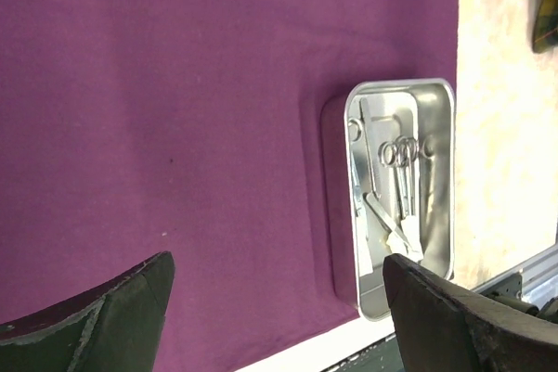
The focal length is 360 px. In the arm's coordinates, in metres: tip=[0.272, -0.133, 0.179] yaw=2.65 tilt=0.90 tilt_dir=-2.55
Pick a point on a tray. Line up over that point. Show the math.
Tray: at (402, 83)
Spot straight below the gripper: (174, 221)
Error right in the image: about 0.209 m
Error up in the image: about 0.124 m
Image right, in the arm's axes = (cos(yaw), sin(yaw)) = (cos(2.65), sin(2.65)) = (-0.882, 0.472)
Image up, in the arm's axes = (-sin(yaw), cos(yaw)) = (-0.472, -0.882)
Move = error right * image right + error up * image up = 0.209 * (-0.882, 0.472) + 0.124 * (-0.472, -0.882) = (-0.243, -0.011) m
Goal = tip + move = (0.272, -0.133) + (-0.243, -0.011) = (0.029, -0.144) m
Distance to move = sqrt((-0.243)^2 + (-0.011)^2) = 0.243 m
Already lined up (within 0.02 m)? 0.243 >= 0.02, so no
